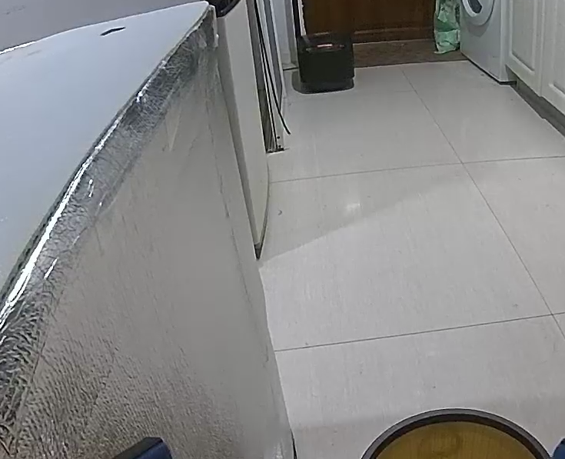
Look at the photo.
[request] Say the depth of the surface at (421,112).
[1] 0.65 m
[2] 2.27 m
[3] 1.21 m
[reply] [2]
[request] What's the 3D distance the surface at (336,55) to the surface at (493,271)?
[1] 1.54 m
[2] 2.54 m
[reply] [1]
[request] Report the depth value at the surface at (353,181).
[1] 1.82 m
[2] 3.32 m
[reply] [1]
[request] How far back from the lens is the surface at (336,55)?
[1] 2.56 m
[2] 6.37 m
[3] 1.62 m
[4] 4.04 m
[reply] [1]
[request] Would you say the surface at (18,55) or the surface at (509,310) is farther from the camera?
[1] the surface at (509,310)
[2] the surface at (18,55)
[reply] [1]
